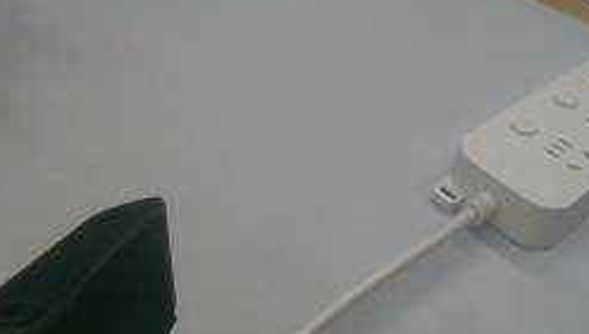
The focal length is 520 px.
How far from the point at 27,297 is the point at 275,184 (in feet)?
0.751

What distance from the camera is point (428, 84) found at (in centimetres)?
36.3

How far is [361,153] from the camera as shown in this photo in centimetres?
31.1

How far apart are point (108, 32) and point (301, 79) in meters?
0.162

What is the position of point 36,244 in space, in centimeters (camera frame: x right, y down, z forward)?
(-12.5, 3.8, 26.5)

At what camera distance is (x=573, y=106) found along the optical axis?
288 mm

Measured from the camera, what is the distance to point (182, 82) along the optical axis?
1.206 feet

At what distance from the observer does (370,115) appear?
0.338 m

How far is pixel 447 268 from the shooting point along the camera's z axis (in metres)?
0.247

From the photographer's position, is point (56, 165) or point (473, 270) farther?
point (56, 165)

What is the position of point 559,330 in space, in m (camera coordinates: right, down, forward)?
(0.119, 0.074, 0.220)

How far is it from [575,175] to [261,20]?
280 mm

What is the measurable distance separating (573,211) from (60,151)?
0.284m

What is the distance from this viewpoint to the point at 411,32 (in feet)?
1.368

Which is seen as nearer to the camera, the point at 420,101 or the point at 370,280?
the point at 370,280

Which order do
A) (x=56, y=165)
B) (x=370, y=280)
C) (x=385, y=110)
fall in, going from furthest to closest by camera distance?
1. (x=385, y=110)
2. (x=56, y=165)
3. (x=370, y=280)

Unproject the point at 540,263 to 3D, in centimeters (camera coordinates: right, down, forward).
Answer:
(12.3, 4.8, 24.7)

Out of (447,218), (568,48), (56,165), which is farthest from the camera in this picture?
(568,48)

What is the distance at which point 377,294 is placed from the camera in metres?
0.237

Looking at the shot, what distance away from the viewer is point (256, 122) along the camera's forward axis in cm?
33.4

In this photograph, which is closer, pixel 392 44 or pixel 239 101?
pixel 239 101

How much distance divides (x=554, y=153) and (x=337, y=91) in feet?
0.495

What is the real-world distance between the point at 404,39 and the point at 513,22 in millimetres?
103
